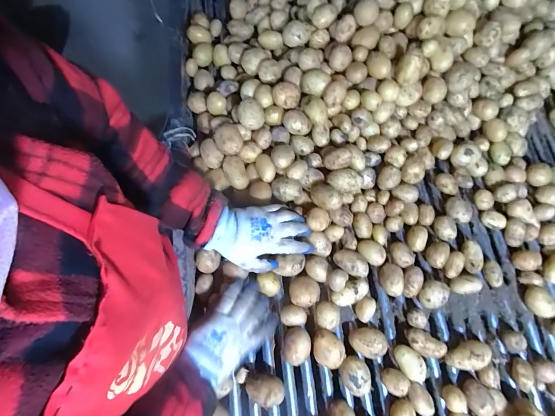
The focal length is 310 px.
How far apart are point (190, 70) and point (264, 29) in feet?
0.634

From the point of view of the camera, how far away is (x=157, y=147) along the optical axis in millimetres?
440

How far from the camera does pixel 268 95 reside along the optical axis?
0.585 meters

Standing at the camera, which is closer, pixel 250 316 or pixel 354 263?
pixel 250 316

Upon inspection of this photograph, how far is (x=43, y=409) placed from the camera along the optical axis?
19.3 centimetres

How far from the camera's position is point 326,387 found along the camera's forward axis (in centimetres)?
51.7

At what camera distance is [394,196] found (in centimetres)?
57.0

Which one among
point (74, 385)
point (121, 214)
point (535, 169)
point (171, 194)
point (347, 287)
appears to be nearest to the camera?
point (74, 385)

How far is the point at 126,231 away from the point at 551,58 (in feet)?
2.705

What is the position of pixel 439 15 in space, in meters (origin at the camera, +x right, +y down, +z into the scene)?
(0.289, -0.343, 0.554)

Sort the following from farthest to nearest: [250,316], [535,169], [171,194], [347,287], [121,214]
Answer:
[535,169]
[347,287]
[250,316]
[171,194]
[121,214]

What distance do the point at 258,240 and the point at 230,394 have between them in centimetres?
25.9

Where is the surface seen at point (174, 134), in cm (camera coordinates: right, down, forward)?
(-19.8, -14.1, 59.6)

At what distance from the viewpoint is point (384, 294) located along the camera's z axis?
1.849 ft

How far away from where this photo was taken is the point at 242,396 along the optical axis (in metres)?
0.510

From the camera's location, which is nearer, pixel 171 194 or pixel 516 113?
pixel 171 194

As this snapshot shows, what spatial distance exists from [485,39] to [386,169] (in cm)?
32.1

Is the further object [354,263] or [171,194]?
[354,263]

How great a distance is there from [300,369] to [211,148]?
418 mm

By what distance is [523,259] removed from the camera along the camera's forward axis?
554 mm

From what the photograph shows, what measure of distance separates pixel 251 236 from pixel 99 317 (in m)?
0.276

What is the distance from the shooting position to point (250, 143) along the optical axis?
0.589m

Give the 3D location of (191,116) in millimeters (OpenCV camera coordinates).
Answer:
(-182, -193, 656)
